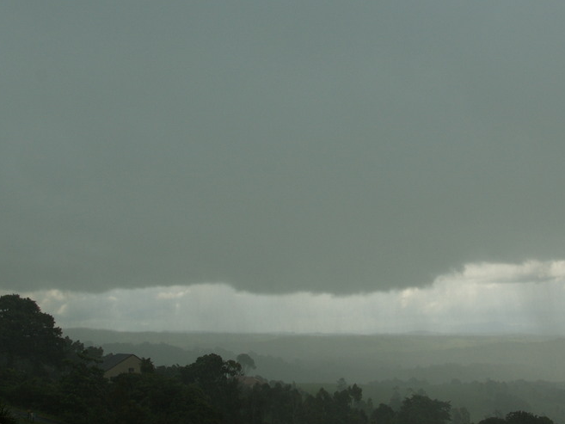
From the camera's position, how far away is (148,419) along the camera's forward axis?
212 ft

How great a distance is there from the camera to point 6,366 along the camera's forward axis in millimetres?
87206

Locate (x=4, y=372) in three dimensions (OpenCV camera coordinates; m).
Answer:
(-37.41, 21.81, 78.34)

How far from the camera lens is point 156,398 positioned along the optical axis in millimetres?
71522

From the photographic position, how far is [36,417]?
6166cm

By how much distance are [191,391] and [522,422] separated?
4913 centimetres

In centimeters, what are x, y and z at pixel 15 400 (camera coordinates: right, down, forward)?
(-3143, 2235, 6849)

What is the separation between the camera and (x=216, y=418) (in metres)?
69.5

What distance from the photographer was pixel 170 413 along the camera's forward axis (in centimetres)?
6898

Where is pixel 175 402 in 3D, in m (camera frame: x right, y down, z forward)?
(-13.03, 24.09, 70.40)

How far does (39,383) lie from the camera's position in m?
76.1

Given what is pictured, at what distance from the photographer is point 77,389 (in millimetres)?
71264

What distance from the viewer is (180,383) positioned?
81.8 meters
